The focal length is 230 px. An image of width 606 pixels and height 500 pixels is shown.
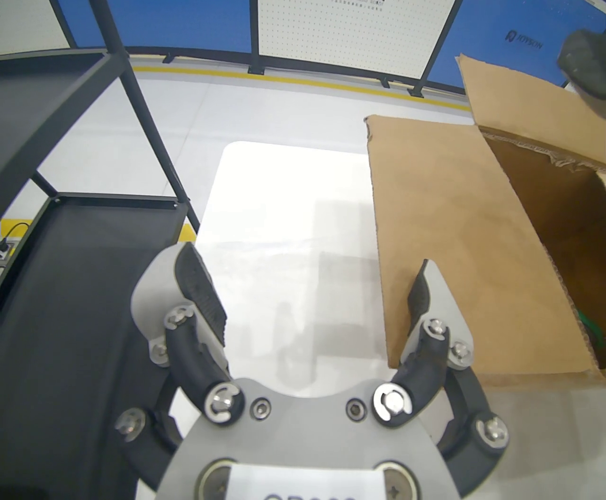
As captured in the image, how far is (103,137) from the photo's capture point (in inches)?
49.86

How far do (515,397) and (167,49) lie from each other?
2725 mm

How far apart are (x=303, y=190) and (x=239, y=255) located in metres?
0.149

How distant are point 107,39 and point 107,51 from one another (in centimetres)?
1.9

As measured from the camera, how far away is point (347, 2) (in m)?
1.522

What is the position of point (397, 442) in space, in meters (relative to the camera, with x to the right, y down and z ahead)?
(0.021, 0.046, 0.051)

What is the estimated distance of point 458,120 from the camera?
1961 millimetres

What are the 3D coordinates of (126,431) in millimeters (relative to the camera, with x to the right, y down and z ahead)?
(-53, 52, 60)

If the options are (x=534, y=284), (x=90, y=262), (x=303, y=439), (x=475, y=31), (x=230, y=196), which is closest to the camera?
(x=303, y=439)

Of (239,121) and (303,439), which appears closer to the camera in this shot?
(303,439)

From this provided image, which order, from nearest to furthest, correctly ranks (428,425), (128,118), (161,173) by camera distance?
1. (428,425)
2. (161,173)
3. (128,118)

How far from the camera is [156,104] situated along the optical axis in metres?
1.487

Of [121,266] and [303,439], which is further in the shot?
[121,266]

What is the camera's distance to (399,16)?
62.72 inches

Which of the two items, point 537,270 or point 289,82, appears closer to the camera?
point 537,270

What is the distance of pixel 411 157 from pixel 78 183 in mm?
1569

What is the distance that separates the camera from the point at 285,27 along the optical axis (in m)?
1.647

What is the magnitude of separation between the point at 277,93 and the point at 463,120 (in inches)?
66.22

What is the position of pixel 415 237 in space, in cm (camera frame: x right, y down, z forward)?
(6.8, -0.8, 14.4)

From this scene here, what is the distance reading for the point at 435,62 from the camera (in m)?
1.878

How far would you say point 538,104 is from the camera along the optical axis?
241mm

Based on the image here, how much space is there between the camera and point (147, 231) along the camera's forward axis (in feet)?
1.839

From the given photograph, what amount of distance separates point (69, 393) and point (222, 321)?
21.23 inches
